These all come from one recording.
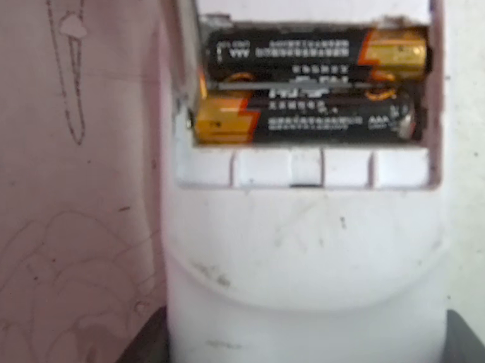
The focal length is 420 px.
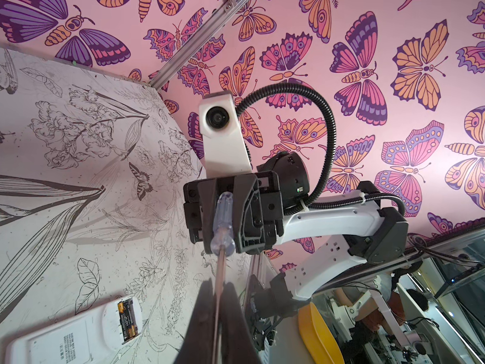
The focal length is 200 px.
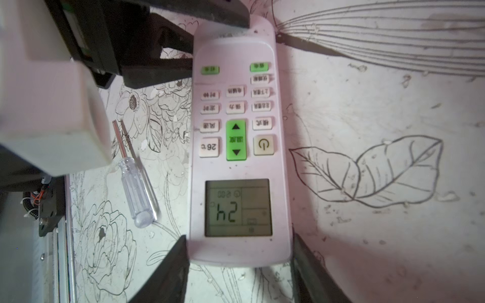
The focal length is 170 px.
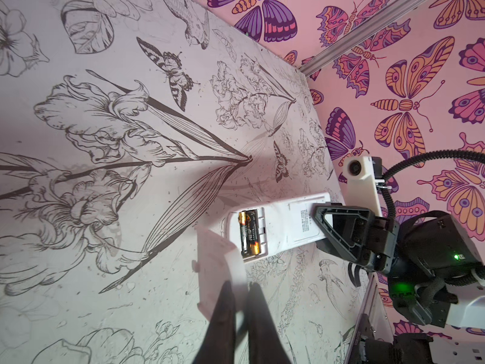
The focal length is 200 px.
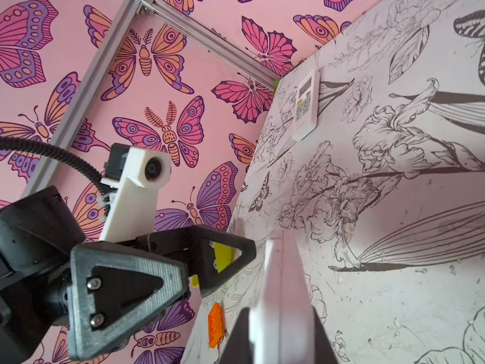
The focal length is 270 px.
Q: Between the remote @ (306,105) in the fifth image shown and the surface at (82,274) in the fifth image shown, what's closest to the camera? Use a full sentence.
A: Of the remote @ (306,105) in the fifth image shown and the surface at (82,274) in the fifth image shown, the camera is closer to the surface at (82,274) in the fifth image shown.
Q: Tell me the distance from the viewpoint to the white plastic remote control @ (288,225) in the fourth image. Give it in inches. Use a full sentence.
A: The scene depth at the white plastic remote control @ (288,225) in the fourth image is 9.3 inches.
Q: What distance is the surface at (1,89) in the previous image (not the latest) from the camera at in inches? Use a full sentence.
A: Relative to the camera, the surface at (1,89) in the previous image (not the latest) sits at a depth of 6.0 inches.
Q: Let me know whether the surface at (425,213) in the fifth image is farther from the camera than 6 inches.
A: yes
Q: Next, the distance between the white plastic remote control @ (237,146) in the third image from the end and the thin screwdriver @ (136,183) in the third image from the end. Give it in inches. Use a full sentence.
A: The direct distance between the white plastic remote control @ (237,146) in the third image from the end and the thin screwdriver @ (136,183) in the third image from the end works out to 5.2 inches.
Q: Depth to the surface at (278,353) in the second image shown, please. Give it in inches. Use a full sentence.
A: The distance between the lens and the surface at (278,353) in the second image shown is 24.3 inches.
